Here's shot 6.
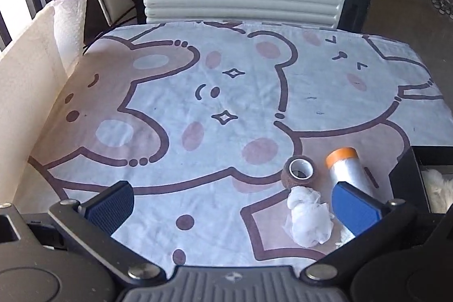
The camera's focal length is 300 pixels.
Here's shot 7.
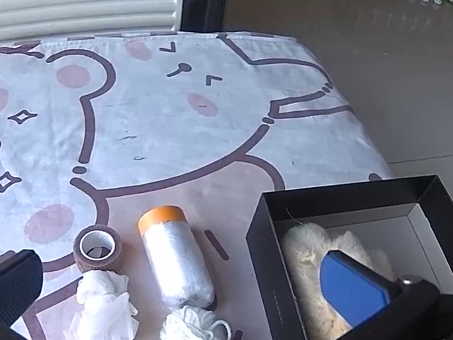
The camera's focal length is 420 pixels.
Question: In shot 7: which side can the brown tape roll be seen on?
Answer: Left.

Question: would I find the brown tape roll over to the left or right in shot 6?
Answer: Right.

